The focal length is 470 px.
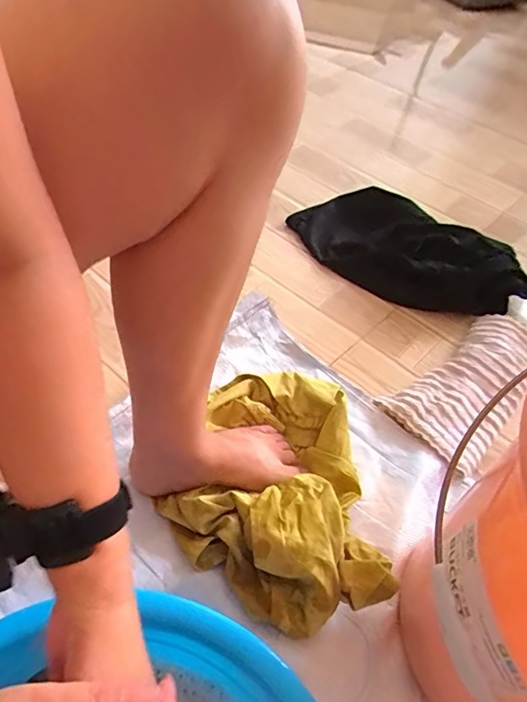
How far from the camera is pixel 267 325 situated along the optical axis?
653 millimetres

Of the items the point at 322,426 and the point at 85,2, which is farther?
the point at 322,426

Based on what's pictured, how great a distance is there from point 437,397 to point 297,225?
0.427 metres

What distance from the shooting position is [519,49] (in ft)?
4.472

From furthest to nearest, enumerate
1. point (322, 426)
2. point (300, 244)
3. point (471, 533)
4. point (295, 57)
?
point (300, 244)
point (322, 426)
point (471, 533)
point (295, 57)

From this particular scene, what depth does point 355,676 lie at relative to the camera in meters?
0.418

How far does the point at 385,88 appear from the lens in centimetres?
131.2

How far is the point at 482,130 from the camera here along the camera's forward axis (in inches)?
44.12

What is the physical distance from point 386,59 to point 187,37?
4.817ft

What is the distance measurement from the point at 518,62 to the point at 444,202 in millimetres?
662

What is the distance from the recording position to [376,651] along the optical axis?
1.428ft

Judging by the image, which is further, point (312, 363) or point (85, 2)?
point (312, 363)

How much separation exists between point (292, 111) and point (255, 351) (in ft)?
1.323

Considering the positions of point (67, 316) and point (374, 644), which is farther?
point (374, 644)

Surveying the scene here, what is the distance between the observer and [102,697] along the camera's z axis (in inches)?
8.43

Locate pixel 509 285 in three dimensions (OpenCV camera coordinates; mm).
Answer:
(364, -93, 747)

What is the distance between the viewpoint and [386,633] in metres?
0.445

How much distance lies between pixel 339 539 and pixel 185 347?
231mm

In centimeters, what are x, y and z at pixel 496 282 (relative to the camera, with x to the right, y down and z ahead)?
(34.6, -9.8, 74.8)

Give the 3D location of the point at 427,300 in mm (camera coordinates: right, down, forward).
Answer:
(262, -78, 795)

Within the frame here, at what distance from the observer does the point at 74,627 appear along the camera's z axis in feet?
0.781

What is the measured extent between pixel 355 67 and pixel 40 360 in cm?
147.6

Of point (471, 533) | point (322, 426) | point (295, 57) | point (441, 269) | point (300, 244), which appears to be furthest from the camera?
point (300, 244)
